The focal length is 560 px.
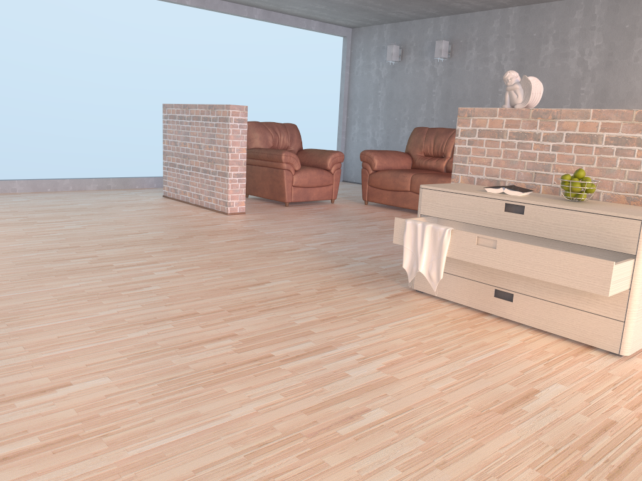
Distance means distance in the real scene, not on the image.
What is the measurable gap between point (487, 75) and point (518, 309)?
209 inches

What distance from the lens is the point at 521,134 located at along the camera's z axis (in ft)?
10.1

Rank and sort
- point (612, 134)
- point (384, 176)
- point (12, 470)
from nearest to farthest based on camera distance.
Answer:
1. point (12, 470)
2. point (612, 134)
3. point (384, 176)

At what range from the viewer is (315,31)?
8.54 m

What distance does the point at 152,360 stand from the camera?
210 cm

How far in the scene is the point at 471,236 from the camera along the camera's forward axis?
261 cm

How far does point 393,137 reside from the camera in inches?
336

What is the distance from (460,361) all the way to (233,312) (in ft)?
3.57

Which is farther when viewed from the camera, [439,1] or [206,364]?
[439,1]

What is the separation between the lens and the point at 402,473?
4.89ft

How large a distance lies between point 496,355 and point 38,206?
4.65m

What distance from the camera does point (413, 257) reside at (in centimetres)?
287

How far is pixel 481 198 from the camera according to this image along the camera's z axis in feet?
9.13

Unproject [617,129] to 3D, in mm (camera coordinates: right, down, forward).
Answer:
(1442, -538, 2701)

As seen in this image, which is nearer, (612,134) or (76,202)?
(612,134)

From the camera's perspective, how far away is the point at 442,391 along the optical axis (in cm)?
198

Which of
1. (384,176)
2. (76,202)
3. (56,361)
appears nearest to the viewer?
(56,361)

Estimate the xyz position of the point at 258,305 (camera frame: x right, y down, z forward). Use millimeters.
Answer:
(-314, 329, 2795)

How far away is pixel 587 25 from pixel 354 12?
9.85ft

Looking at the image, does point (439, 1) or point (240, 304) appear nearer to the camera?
point (240, 304)

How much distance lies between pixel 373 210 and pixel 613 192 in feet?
11.9

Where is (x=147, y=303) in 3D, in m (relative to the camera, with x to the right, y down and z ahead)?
(-0.86, 0.31, 2.75)

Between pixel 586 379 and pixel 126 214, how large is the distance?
4.24 metres
